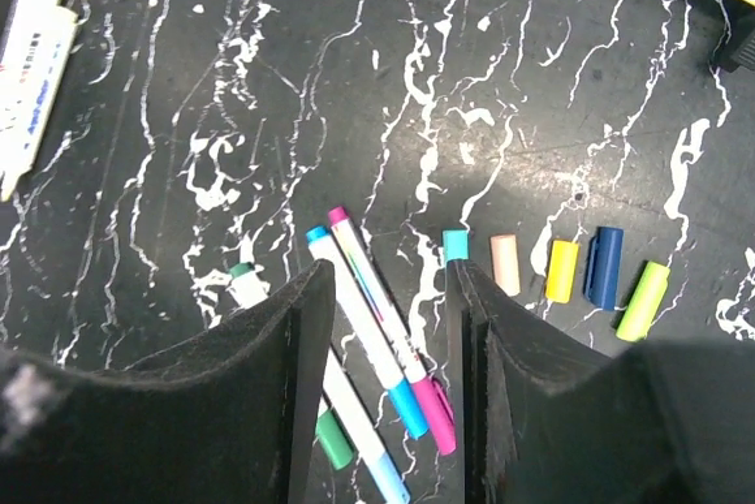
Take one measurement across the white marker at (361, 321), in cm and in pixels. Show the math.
Physical span: about 12.2 cm
Edge pixels: (312, 228), (421, 434)
Span in the image = sqrt((421 - 312)^2 + (434 - 228)^2) = 233 px
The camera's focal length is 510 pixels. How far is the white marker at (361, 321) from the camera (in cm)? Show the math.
Depth = focal length * physical span / span in the image = 510 * 12.2 / 233 = 26.7 cm
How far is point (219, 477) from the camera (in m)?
0.06
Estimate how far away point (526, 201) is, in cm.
26.7
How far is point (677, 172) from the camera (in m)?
0.26
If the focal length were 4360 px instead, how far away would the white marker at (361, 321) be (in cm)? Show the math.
Depth = focal length * physical span / span in the image = 4360 * 12.2 / 233 = 228.3 cm
